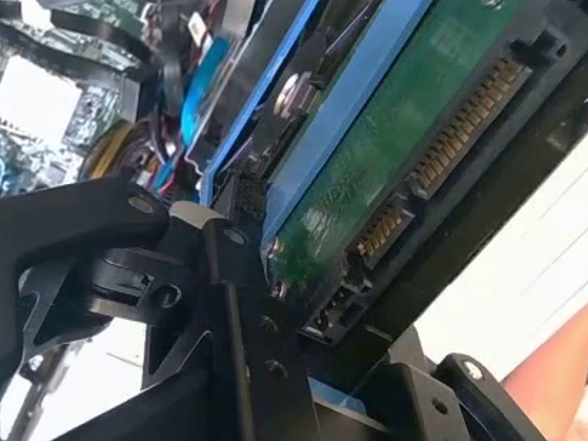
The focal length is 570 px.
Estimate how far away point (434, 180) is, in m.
0.094
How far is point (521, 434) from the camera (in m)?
0.103
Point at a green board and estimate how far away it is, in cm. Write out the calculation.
Location: (458, 30)
Opposite edges: (287, 285), (480, 0)
Size in the image = √((480 - 287)² + (285 - 0)²) = 344 px
Actual size ≈ 6.3 cm
Depth = focal length · actual size / size in the image = 570 · 6.3 / 344 = 10.4 cm
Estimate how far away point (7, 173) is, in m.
0.373
